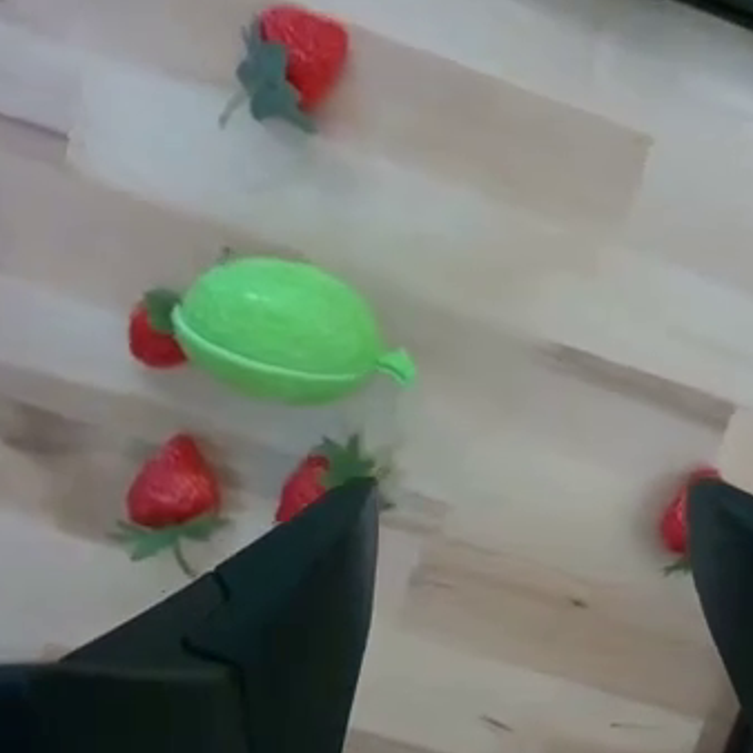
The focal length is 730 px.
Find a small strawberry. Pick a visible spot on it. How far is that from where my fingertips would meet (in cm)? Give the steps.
Where the fingertips would meet: at (553, 510), depth: about 10.9 cm
Small strawberry: at (157, 350), depth: about 26.4 cm
Forward = object depth - fingertip depth = 26.4 - 10.9 = 15.5 cm
Right of the fingertips: about -12.9 cm
Down from the fingertips: about -3.2 cm
Straight-line distance = sqrt(forward^2 + right^2 + down^2) = sqrt(15.5^2 + (-12.9)^2 + (-3.2)^2) = 20.4 cm
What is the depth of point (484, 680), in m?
0.30
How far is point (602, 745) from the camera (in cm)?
30.5
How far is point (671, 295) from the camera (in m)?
0.29
